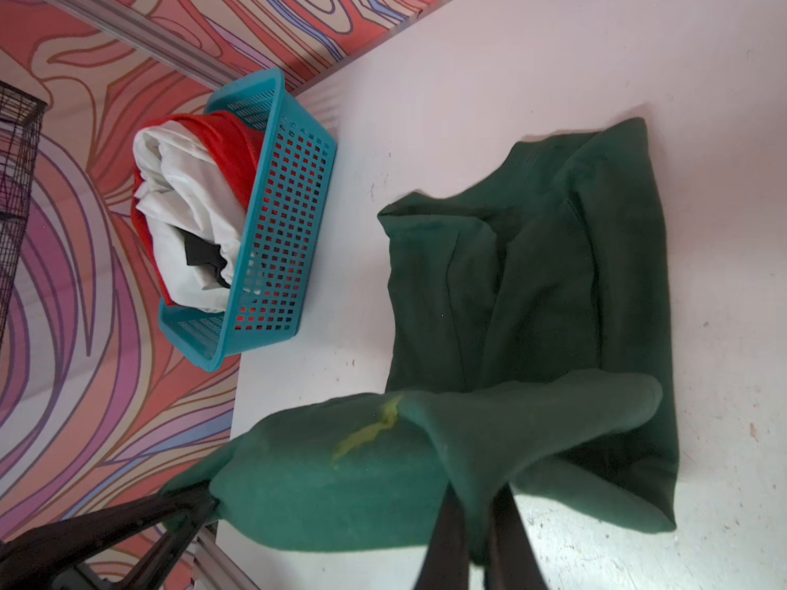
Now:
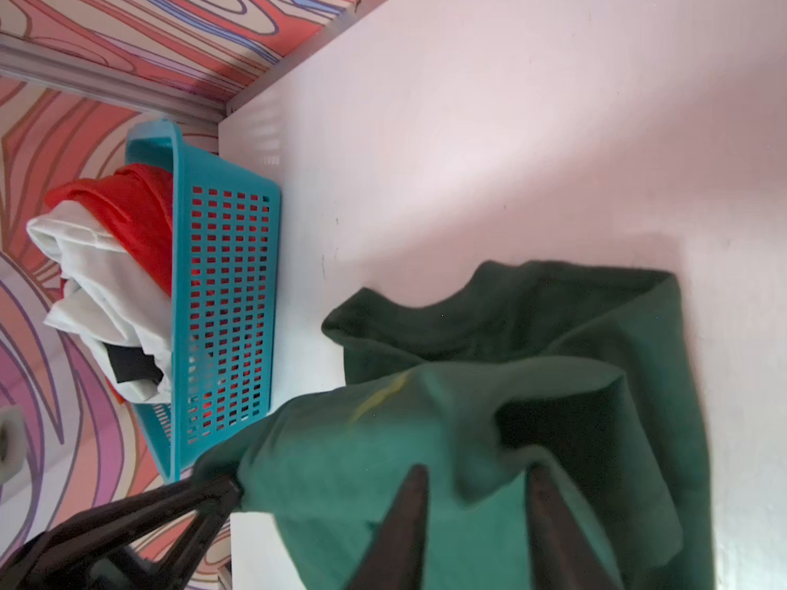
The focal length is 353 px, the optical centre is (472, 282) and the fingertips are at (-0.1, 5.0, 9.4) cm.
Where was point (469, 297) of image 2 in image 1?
[502, 169]
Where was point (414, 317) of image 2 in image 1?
[454, 200]
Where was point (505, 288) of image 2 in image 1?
[531, 158]
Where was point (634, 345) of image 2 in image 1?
[611, 159]
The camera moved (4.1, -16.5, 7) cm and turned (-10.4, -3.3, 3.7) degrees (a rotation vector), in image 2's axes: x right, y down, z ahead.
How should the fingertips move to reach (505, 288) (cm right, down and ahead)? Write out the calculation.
Same point in image 1: (531, 158)
Lens distortion: small
Corrected for the turn = (531, 158) rotated by (10.4, 3.3, -3.7) degrees = (547, 73)
Parallax in y = 73 - 288 = -215 px
Pixels from centre = 73 - 282 = -209 px
Depth = (focal length * move down - pixels from centre * move ahead) / parallax = (353 * (-16.5) - (-209) * 7) / (-215) = (-5824.5 - (-1463)) / (-215) = -4361.5 / (-215) = 20.3 cm
Right of the camera = (x - centre x) * depth / focal length = (505 - 472) * 20.3 / 353 = 1.9 cm
Down from the camera = (y - centre y) * depth / focal length = (288 - 282) * 20.3 / 353 = 0.3 cm
From the fingertips = (right, down, depth) - fingertips = (1.9, 0.3, 20.3) - (-0.1, 5.0, 9.4) = (2.0, -4.7, 10.9) cm
Would the fingertips close on that exact spot? no
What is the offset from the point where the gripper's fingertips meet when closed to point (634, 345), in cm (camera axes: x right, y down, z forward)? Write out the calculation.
Same point in image 1: (611, 159)
Lens distortion: small
Corrected for the turn = (611, 159) rotated by (10.4, 3.3, -3.7) degrees = (637, 66)
Parallax in y = 66 - 345 = -279 px
Pixels from centre = 66 - 282 = -216 px
Depth = (focal length * move down - pixels from centre * move ahead) / parallax = (353 * (-16.5) - (-216) * 7) / (-279) = (-5824.5 - (-1512)) / (-279) = -4312.5 / (-279) = 15.5 cm
Right of the camera: about 7.1 cm
Down from the camera: about 2.6 cm
From the fingertips = (right, down, depth) - fingertips = (7.1, 2.6, 15.5) - (-0.1, 5.0, 9.4) = (7.2, -2.4, 6.1) cm
Would the fingertips close on that exact spot? no
